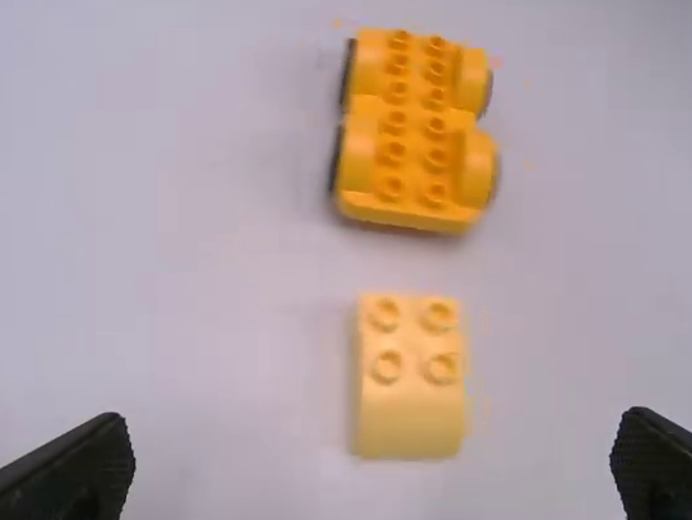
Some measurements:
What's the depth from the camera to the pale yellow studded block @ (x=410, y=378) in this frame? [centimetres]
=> 14.3 centimetres or so.
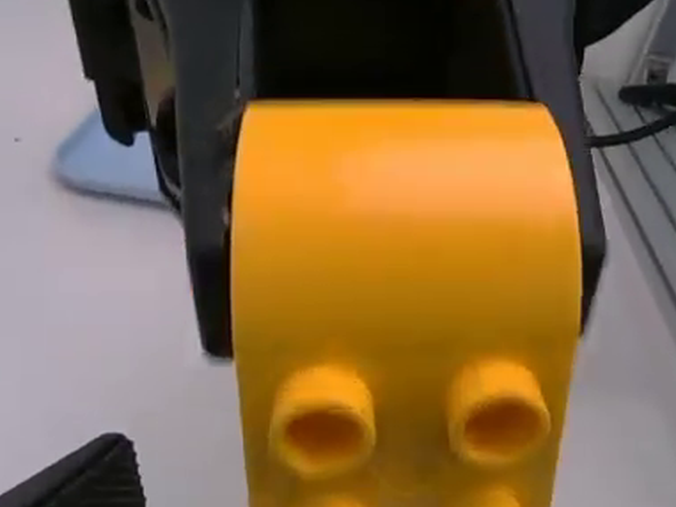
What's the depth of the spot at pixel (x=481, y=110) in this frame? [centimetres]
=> 6.9 centimetres or so.
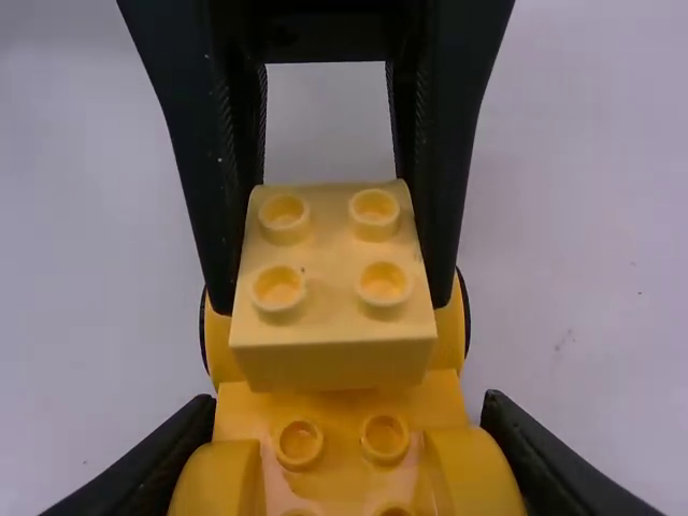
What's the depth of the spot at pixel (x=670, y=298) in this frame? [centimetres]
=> 12.6 centimetres or so.
